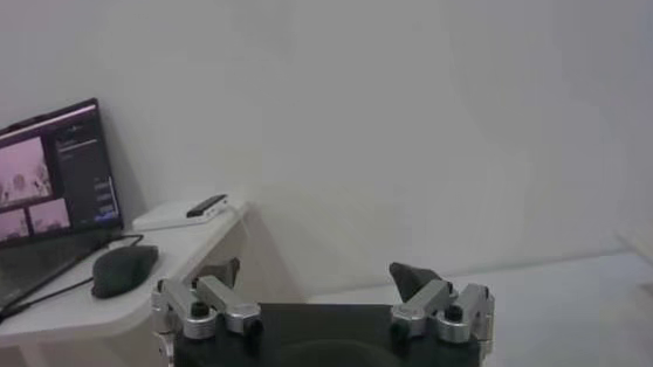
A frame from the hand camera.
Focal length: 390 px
(1) Check whether the width of the mouse is under 60 mm.
Solution: No.
(2) how far away is the side table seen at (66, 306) from the camera in this shot
Roughly is fine.
Solution: 443 mm.
(3) Say which is more distant from the camera: the mouse or the laptop.
Solution: The laptop.
